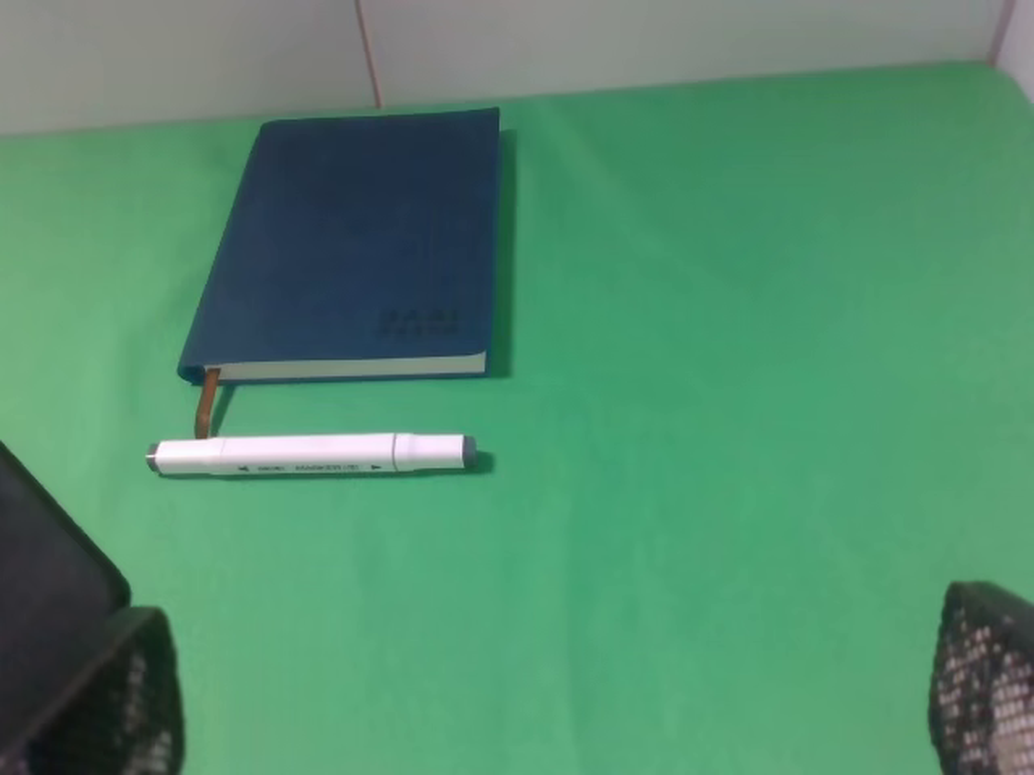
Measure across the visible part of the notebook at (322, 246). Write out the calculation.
Actual size ≈ 15.7 cm
Opposite edges: (218, 250), (494, 241)
Apparent size = √((494 − 218)² + (250 − 241)²) = 276 px
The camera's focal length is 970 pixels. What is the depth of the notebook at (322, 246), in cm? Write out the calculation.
Depth = focal length × actual size ÷ apparent size = 970 × 15.7 ÷ 276 = 55.2 cm
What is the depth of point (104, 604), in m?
0.414
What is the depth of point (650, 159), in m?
0.609
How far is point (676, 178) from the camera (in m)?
0.594
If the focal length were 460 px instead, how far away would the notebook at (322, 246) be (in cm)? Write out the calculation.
Depth = focal length × actual size ÷ apparent size = 460 × 15.7 ÷ 276 = 26.2 cm
